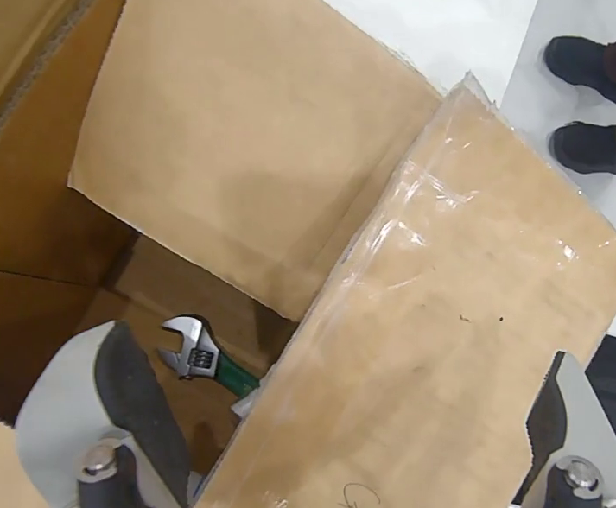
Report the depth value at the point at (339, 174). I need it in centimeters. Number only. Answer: 18.2
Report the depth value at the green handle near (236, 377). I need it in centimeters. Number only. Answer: 29.1
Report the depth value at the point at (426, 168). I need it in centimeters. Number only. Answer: 15.3
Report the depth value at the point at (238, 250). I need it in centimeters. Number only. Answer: 19.8
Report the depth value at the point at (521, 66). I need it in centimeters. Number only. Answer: 105.6
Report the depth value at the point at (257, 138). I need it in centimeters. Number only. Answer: 18.3
